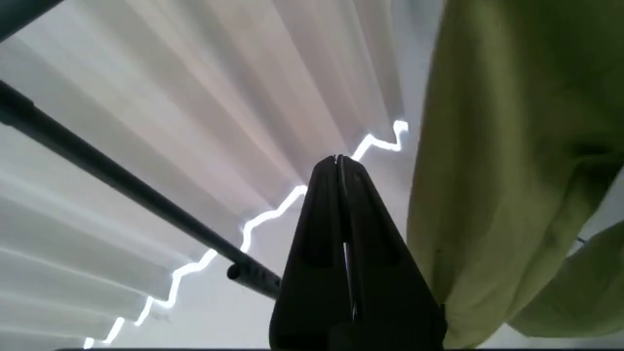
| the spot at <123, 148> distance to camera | 92.2 centimetres. |
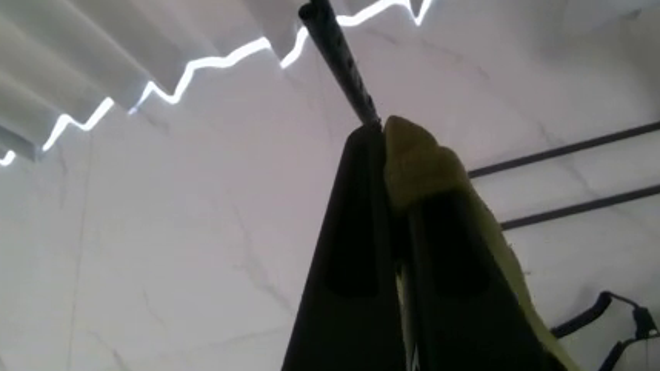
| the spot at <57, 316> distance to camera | 142.5 centimetres. |
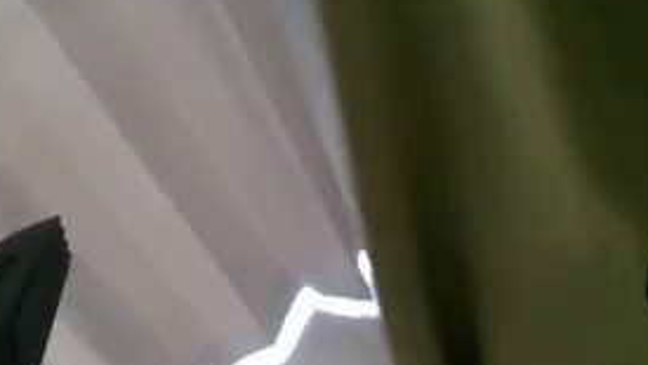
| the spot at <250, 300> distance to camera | 135.7 centimetres. |
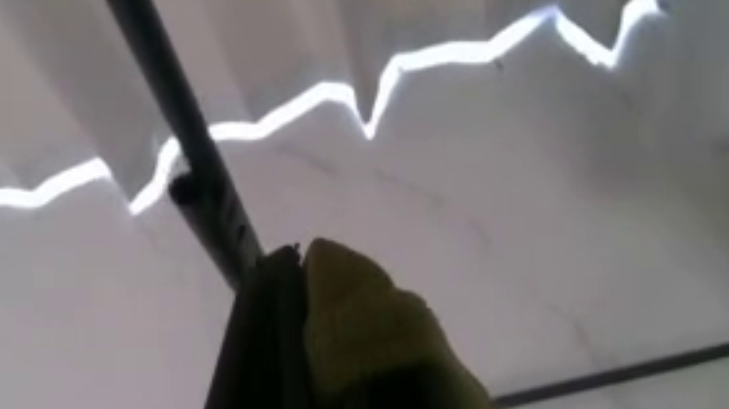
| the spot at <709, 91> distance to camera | 77.0 centimetres. |
